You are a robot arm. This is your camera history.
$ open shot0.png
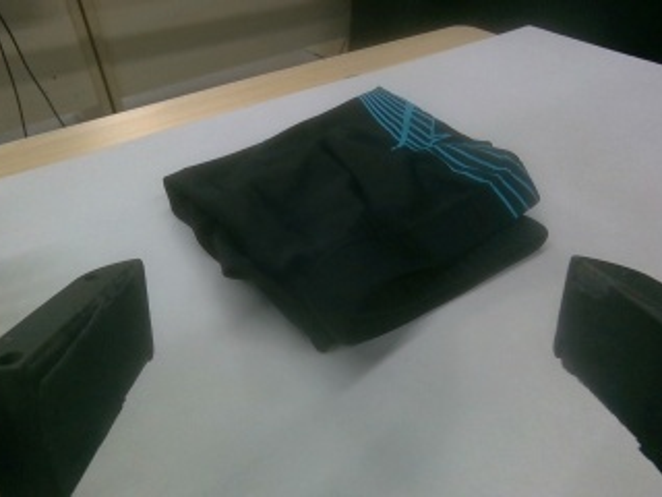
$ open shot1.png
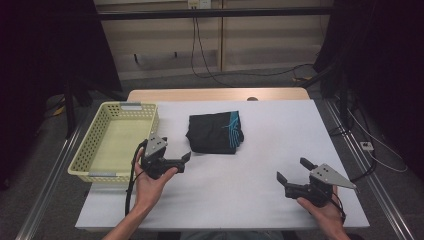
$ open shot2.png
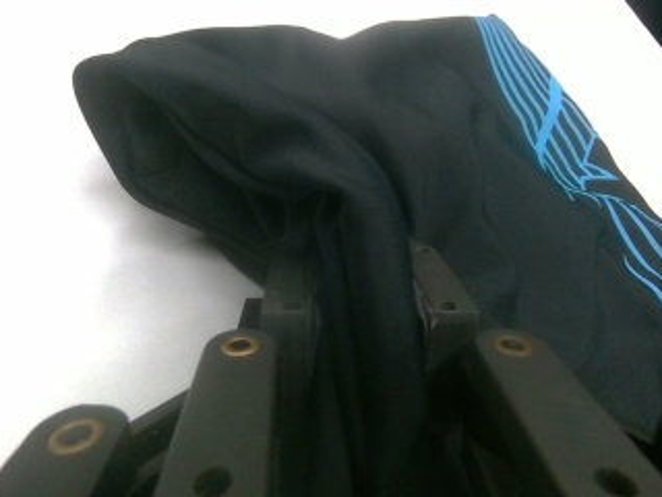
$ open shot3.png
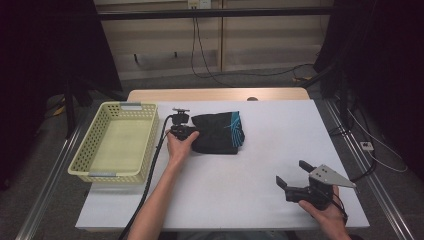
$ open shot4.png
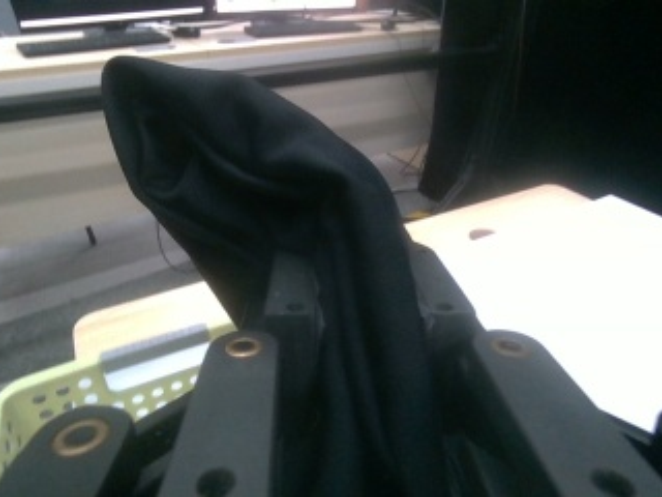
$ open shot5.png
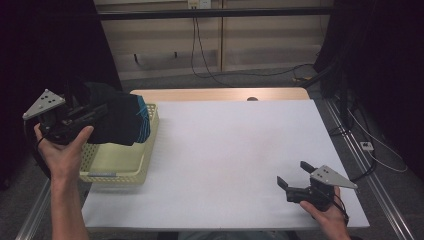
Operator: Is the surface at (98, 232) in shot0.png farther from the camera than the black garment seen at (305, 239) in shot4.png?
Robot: yes
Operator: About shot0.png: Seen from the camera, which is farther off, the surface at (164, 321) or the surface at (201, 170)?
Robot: the surface at (201, 170)
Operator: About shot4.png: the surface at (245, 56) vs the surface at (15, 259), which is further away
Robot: the surface at (15, 259)
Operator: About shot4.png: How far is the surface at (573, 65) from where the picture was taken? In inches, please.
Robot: 49.2in
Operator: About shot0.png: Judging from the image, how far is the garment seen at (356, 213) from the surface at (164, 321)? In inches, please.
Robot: 4.3in
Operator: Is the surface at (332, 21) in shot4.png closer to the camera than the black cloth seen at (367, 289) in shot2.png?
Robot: no
